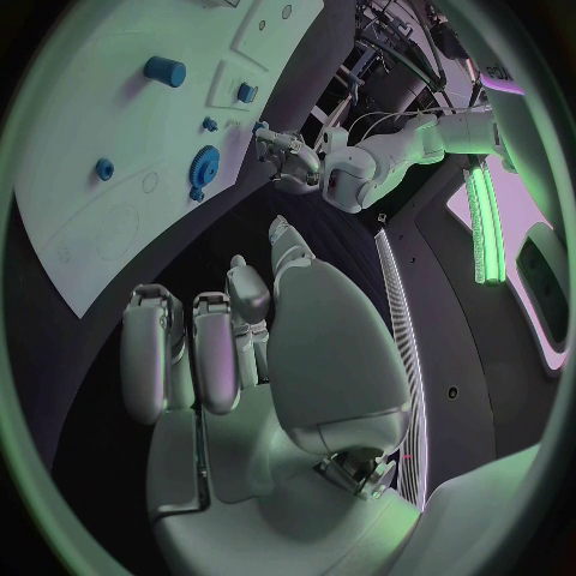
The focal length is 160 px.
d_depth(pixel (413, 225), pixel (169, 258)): 162.3 cm
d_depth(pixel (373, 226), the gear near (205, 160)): 241.6 cm
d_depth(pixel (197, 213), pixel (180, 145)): 16.4 cm
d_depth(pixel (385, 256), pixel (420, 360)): 116.5 cm
